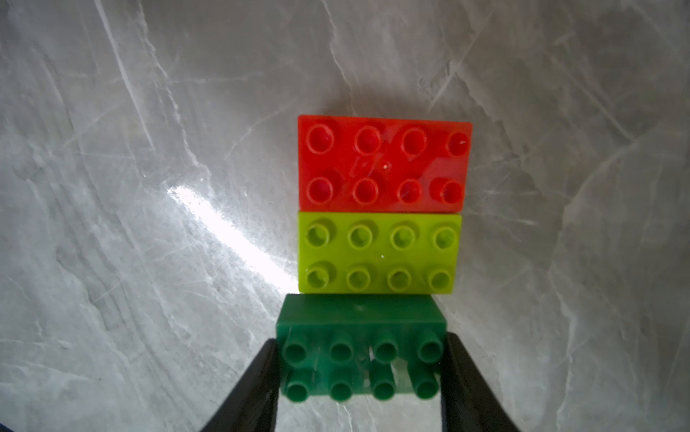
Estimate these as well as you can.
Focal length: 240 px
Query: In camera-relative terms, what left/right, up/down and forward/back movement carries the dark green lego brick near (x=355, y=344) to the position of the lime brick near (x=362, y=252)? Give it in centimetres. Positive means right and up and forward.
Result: (+0.3, +3.1, +0.5)
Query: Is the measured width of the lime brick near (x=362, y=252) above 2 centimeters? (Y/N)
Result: Y.
